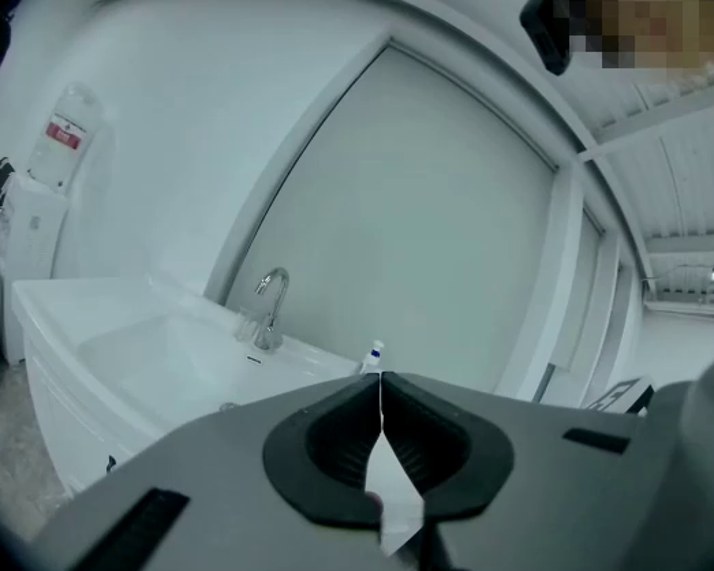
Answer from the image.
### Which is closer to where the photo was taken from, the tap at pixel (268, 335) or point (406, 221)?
tap at pixel (268, 335)

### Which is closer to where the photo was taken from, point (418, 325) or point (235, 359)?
point (235, 359)

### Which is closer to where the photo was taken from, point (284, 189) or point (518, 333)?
point (284, 189)

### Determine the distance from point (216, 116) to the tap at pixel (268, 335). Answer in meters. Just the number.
0.881

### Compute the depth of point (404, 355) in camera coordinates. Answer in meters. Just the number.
0.937

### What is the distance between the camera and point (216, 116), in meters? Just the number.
0.611

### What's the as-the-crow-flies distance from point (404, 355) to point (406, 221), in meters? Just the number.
0.637

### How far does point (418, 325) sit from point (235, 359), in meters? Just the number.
0.759

